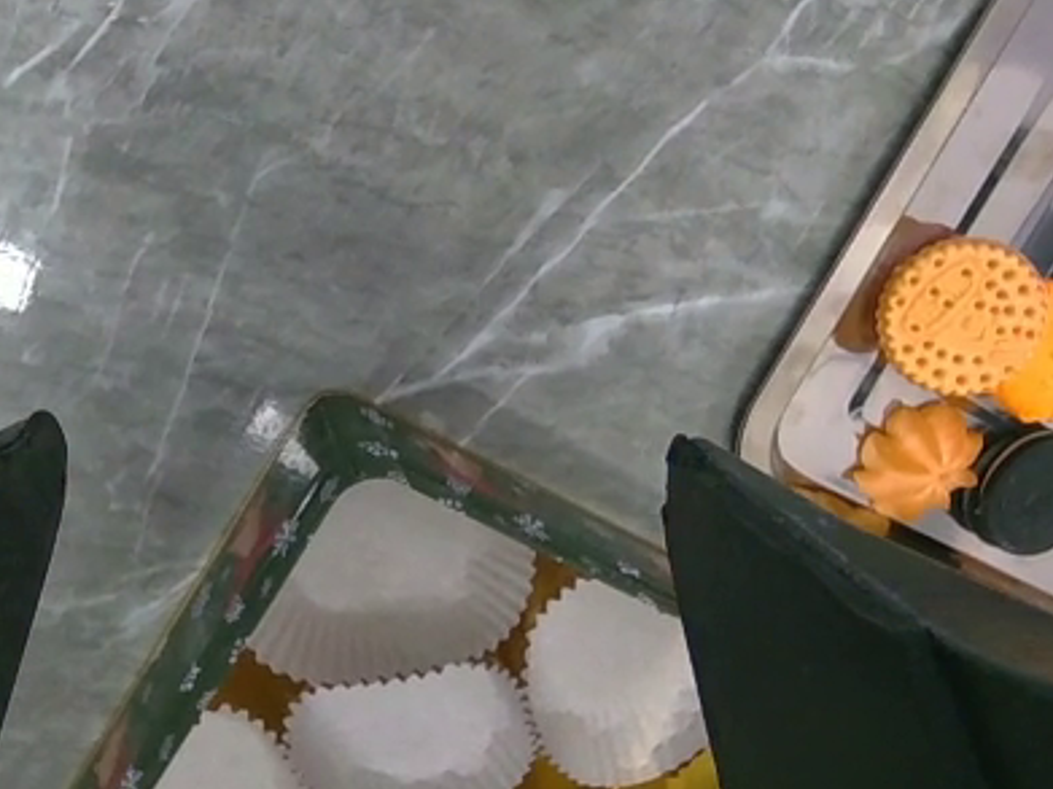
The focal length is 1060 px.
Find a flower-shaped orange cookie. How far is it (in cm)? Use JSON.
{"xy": [919, 456], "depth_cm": 34.5}
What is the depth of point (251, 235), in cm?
28.6
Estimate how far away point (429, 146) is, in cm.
29.0
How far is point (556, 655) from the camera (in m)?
0.316
